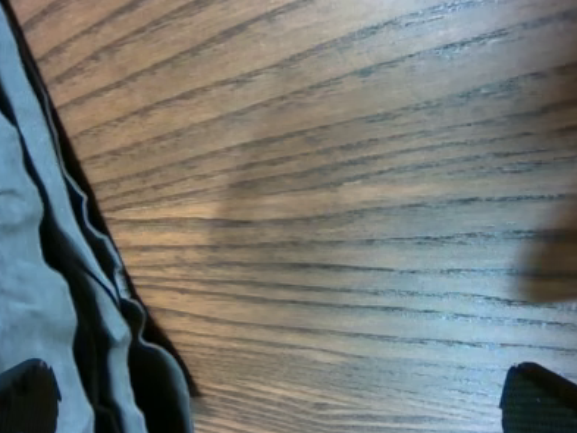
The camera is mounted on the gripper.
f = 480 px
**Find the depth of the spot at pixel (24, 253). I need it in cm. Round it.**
18

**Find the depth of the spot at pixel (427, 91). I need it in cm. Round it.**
10

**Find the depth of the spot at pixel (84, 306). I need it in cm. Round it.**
17

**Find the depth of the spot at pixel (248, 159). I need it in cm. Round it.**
12

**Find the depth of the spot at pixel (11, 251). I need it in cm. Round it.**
18

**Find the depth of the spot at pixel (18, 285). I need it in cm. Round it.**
19

